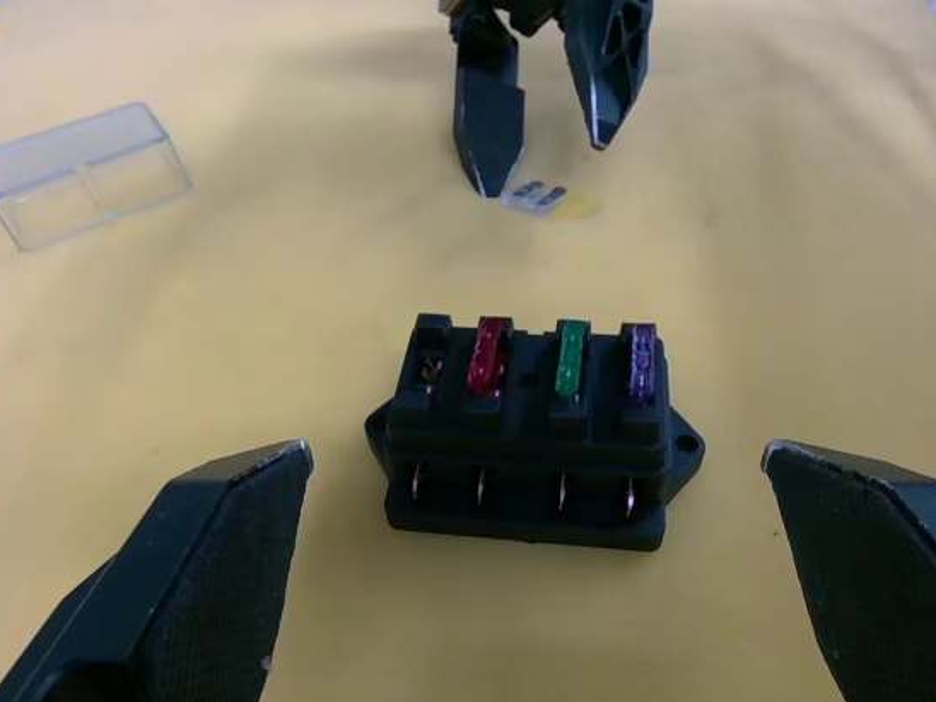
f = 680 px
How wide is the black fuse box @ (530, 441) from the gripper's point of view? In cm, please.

4.6 cm

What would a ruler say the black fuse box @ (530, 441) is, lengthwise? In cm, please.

8.0 cm

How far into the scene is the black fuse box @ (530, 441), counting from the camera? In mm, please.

136 mm

